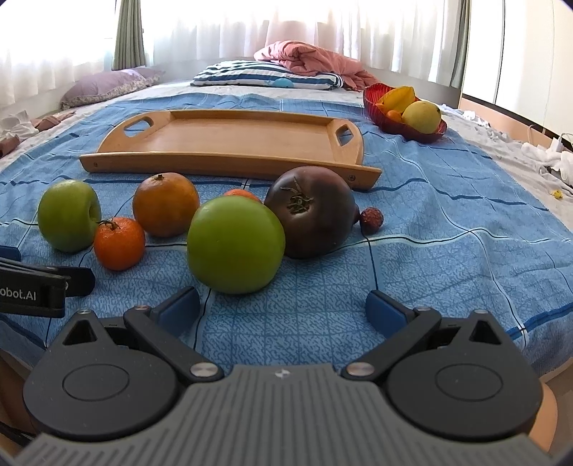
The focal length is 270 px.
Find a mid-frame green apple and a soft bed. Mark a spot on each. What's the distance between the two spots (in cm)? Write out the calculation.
Mid-frame green apple: at (236, 246), depth ≈ 13.3 cm
Soft bed: at (447, 251), depth ≈ 18.1 cm
Difference in the image plane ≈ 15.2 cm
Depth difference = 18.1 - 13.3 = 4.8 cm
Distance = √(difference in the image plane² + depth difference²) = √(15.2² + 4.8²) = 15.9 cm
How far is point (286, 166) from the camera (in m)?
0.268
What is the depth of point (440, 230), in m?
0.212
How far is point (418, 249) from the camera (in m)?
0.185
